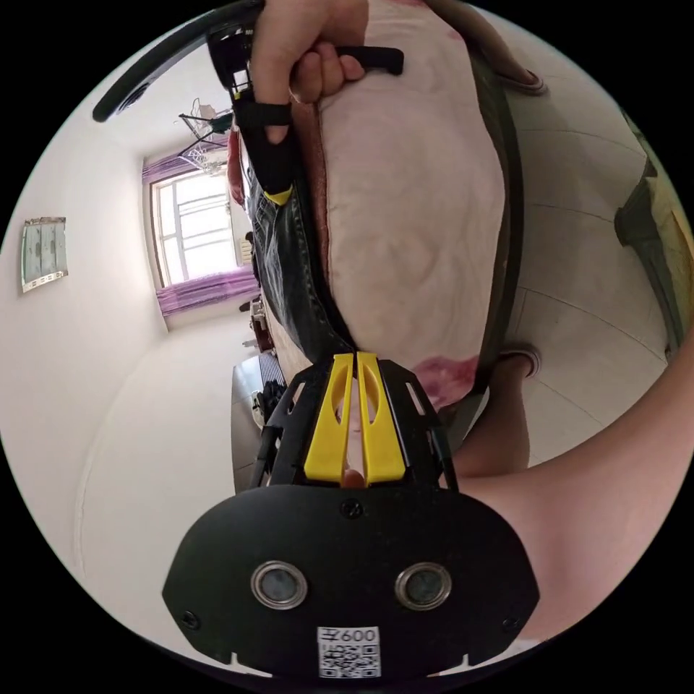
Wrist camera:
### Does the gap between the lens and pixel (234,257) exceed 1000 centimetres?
Nope

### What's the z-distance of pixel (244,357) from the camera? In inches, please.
155.7 inches

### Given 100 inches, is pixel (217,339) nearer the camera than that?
Nope

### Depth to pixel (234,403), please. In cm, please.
284.2 centimetres

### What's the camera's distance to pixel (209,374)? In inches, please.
136.6 inches

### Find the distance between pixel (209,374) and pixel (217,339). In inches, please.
58.6 inches

